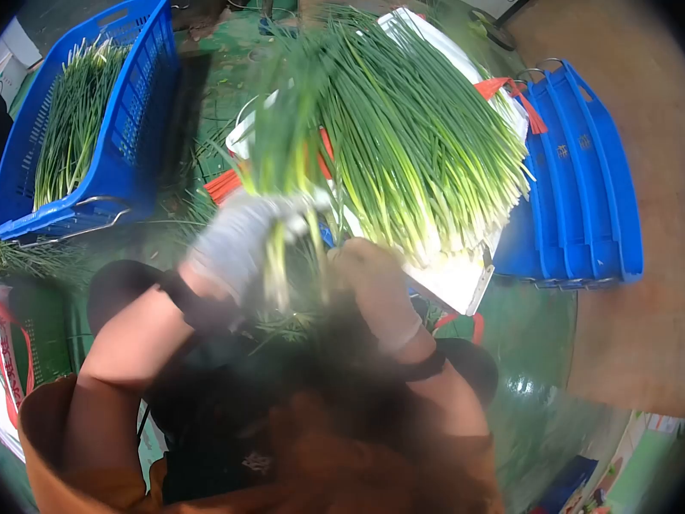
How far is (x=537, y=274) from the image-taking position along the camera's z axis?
57.6 cm

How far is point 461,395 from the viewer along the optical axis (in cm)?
24.1

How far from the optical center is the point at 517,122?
0.504 meters

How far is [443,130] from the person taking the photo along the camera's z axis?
1.202ft

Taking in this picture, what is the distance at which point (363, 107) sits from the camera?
13.58 inches

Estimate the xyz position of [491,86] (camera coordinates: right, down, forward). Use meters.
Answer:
(0.375, -0.425, 0.476)

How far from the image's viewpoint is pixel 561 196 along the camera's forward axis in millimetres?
475

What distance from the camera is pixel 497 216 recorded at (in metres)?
0.379

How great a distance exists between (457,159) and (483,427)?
385 mm

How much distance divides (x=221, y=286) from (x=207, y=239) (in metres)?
0.041

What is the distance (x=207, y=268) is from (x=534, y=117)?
2.544 feet

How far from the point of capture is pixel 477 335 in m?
0.805

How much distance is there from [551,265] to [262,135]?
0.682m

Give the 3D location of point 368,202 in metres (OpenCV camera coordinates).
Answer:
(0.036, -0.076, 0.359)

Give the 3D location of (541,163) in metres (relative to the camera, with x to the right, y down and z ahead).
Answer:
(0.544, -0.254, 0.534)

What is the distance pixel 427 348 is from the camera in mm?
253

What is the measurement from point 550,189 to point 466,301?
442 millimetres
